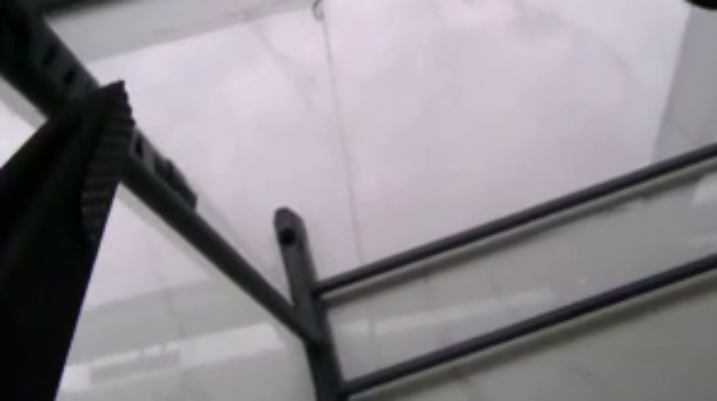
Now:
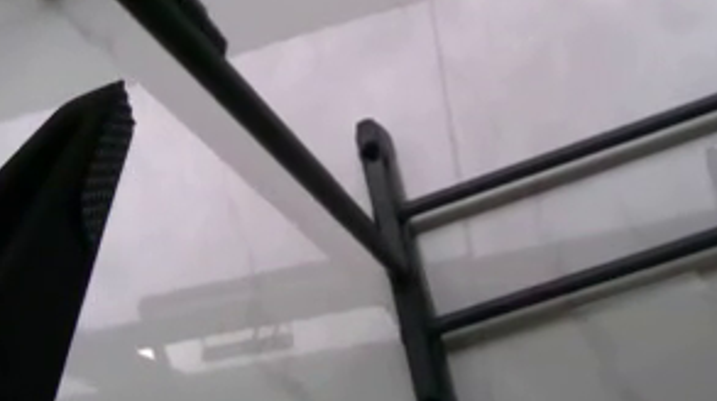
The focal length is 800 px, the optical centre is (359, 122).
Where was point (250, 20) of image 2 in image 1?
[167, 107]
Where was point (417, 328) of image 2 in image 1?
[329, 392]
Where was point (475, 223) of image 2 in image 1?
[377, 300]
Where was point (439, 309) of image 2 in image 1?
[347, 374]
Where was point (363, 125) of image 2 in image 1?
[280, 213]
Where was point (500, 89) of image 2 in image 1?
[396, 181]
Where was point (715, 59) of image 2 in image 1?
[568, 164]
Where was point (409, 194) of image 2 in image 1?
[321, 274]
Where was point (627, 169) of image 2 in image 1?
[499, 255]
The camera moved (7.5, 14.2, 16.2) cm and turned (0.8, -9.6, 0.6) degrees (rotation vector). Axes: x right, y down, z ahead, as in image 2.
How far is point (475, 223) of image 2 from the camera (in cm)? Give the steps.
In image 1: (377, 300)
Lens distortion: small
With the camera's turn undone = (377, 300) rotated by (-0.8, 9.6, -0.6) degrees = (515, 314)
Shift in y = 314 - 223 = 91 px
Pixels from centre = 314 - 122 = 192 px
Depth = (focal length * move down - pixels from centre * move ahead) / shift = (800 * 14.2 - 192 * 16.2) / 91 = (11360 - 3110.4) / 91 = 8249.6 / 91 = 90.7 cm
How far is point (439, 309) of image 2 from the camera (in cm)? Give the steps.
In image 1: (347, 374)
Lens distortion: small
With the camera's turn undone = (347, 374) rotated by (-0.8, 9.6, -0.6) degrees = (485, 389)
Shift in y = 389 - 309 = 80 px
Pixels from centre = 389 - 122 = 267 px
Depth = (focal length * move down - pixels from centre * move ahead) / shift = (800 * 14.2 - 267 * 16.2) / 80 = (11360 - 4325.4) / 80 = 7034.6 / 80 = 87.9 cm
